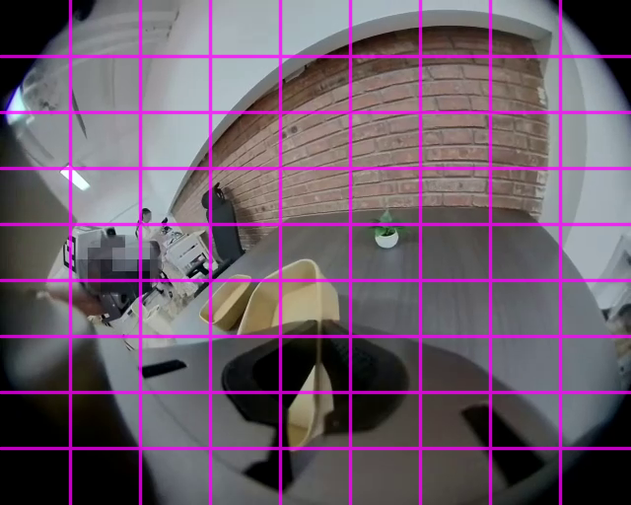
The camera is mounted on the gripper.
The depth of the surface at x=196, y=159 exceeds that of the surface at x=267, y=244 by 229 millimeters.
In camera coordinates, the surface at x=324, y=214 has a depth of 771 millimeters.
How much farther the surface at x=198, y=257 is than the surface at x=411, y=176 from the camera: 947 millimeters.
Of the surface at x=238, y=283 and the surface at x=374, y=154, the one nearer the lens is the surface at x=238, y=283.
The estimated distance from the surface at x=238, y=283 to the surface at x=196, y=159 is 1233 millimeters.
